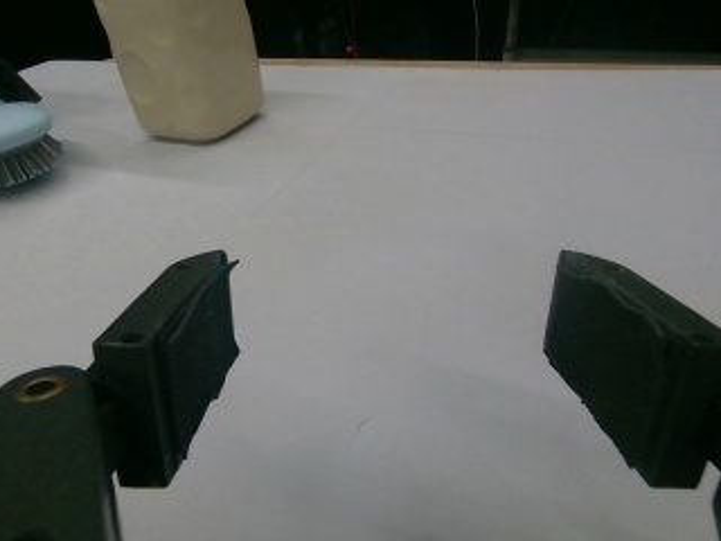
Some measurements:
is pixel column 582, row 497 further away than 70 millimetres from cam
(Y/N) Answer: Y
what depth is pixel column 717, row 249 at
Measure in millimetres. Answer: 211 millimetres
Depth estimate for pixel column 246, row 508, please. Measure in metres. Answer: 0.137 metres
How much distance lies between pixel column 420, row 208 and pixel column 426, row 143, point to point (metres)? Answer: 0.086 metres
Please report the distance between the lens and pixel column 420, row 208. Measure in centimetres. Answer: 25.7 centimetres
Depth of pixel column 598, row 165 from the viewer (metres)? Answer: 0.278 metres
